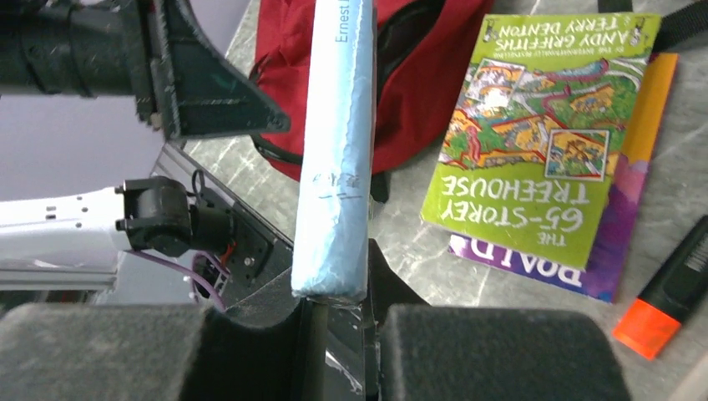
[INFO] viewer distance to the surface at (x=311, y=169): 9.0 cm
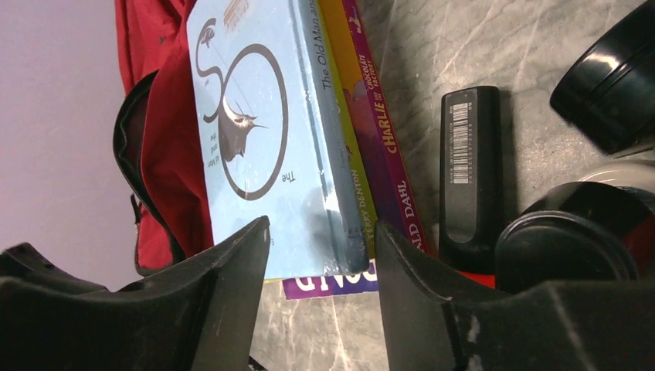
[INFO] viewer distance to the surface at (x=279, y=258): 17.8 cm
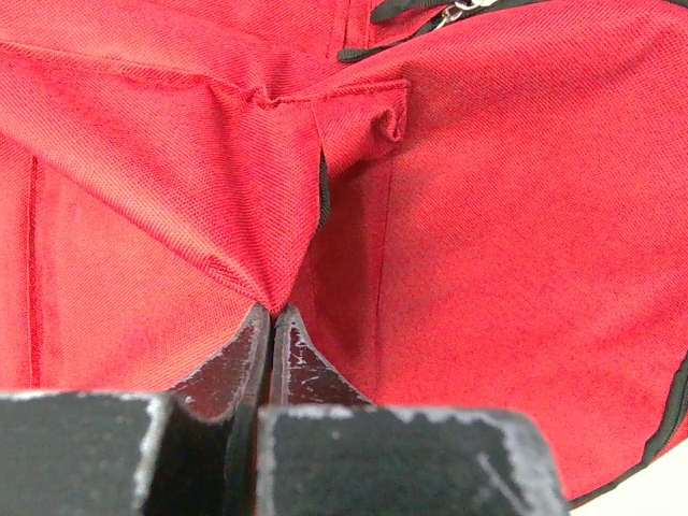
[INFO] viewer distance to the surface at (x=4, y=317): 24.9 cm
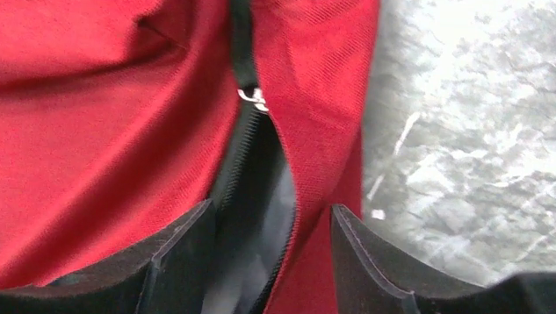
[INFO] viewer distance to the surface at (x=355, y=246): 9.6 cm
